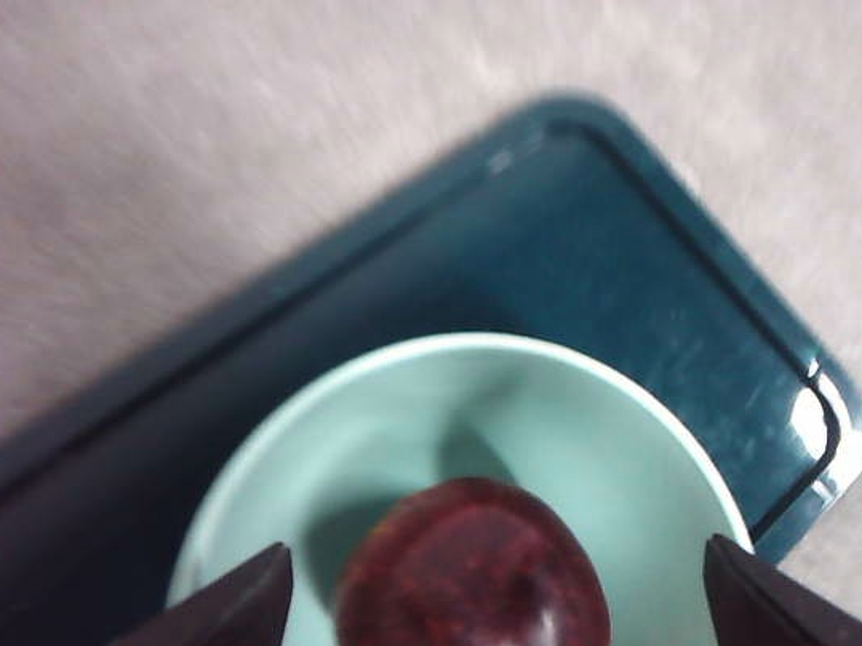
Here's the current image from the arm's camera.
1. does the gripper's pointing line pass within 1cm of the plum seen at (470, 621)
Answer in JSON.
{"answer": false}
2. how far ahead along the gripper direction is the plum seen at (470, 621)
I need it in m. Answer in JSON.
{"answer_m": 0.016}
